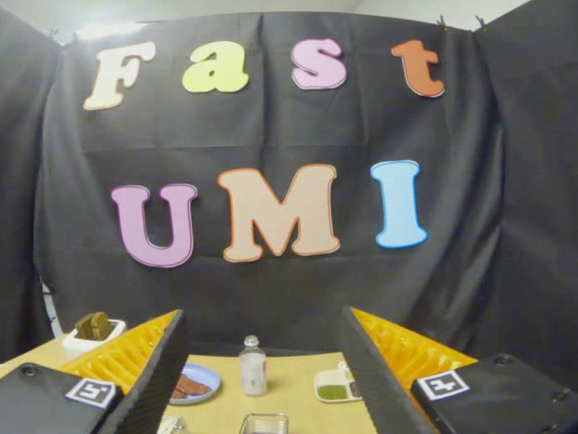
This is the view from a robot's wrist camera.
Measured from the camera, the surface at (85, 296) is 89.0 centimetres away.
Measured from the camera, the surface at (152, 193) is 92.2 centimetres away.
Measured from the camera, the surface at (392, 97) is 99.2 centimetres away.
Measured from the camera, the surface at (236, 74) is 97.1 centimetres away.
Measured from the camera, the surface at (120, 42) is 95.8 centimetres away.
Measured from the camera, the surface at (492, 238) is 94.1 centimetres away.
Looking through the camera, the surface at (138, 156) is about 92.6 centimetres away.
